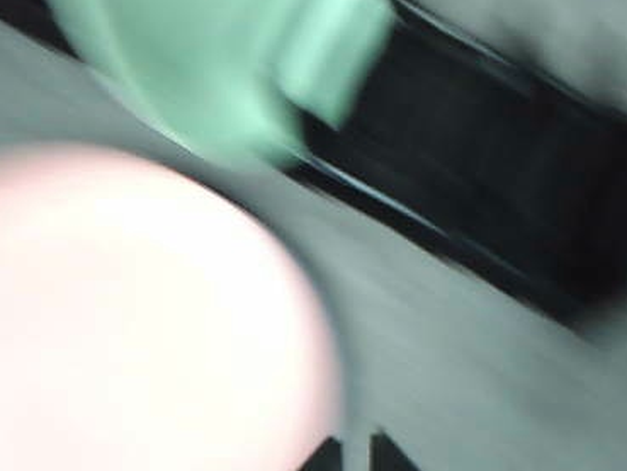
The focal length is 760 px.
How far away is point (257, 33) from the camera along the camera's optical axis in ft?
1.240

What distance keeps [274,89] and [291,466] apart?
18.4 centimetres

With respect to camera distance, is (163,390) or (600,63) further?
(600,63)

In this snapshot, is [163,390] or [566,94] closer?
[163,390]

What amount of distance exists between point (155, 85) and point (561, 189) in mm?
207

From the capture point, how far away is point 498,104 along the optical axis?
403 millimetres

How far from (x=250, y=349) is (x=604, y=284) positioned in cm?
17.3

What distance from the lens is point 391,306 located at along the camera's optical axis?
38.6cm

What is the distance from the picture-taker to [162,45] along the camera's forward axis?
332mm

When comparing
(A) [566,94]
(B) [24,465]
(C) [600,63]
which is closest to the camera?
(B) [24,465]

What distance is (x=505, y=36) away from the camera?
0.436 metres

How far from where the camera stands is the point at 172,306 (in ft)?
1.238

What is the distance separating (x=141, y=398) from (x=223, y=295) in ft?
0.204

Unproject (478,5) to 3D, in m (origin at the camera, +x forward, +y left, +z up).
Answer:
(0.441, -0.094, 0.131)

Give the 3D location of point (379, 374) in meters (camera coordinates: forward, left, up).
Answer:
(0.375, -0.033, -0.069)

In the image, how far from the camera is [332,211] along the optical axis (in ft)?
1.313

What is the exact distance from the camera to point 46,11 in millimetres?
402

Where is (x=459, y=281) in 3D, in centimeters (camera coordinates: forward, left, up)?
(39.1, -7.5, -2.4)

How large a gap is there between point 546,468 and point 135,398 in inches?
7.89

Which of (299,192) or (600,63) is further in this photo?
(600,63)

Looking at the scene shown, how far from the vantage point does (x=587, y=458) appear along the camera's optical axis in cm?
36.4

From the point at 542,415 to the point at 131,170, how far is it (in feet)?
0.774

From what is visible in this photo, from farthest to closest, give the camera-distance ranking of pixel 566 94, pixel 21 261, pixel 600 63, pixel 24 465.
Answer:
pixel 600 63 → pixel 566 94 → pixel 21 261 → pixel 24 465
